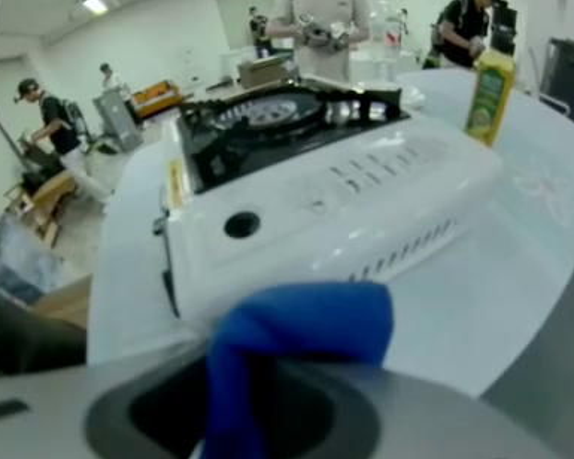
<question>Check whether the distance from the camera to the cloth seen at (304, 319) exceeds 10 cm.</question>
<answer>nope</answer>
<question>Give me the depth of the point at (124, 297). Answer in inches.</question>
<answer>7.4 in</answer>
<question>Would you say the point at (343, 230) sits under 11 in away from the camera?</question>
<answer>yep</answer>
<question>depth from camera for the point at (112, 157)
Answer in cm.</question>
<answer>309.5 cm</answer>
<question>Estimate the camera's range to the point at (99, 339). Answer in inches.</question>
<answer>6.3 in</answer>
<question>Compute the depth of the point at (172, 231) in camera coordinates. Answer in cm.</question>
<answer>12.6 cm</answer>
